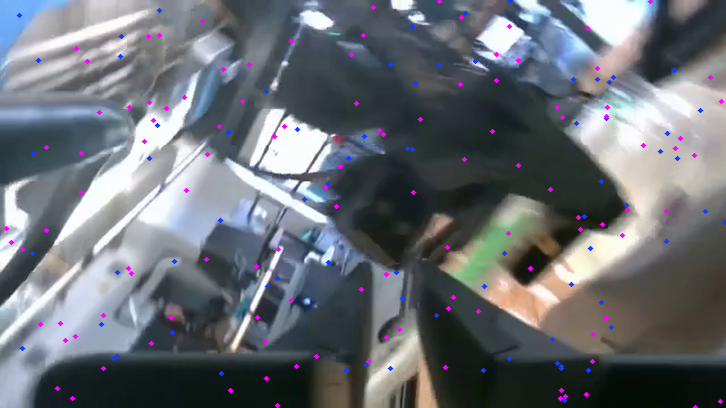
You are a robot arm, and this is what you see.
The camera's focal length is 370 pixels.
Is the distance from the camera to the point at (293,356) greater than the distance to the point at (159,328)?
no

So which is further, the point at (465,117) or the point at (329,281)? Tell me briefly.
Looks like the point at (329,281).

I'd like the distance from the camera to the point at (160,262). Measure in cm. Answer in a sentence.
It's about 409.3 centimeters away.

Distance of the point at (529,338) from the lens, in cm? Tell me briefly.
Roughly 6.2 centimeters.

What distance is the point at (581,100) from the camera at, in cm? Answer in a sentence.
It's about 54.9 centimeters away.

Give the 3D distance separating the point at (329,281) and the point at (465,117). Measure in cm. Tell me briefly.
Estimated: 383.9 centimeters.

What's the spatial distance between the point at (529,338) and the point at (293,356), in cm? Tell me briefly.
Looks like 4.5 centimeters.

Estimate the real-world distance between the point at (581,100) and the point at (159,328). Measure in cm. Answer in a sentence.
It's about 419.6 centimeters.

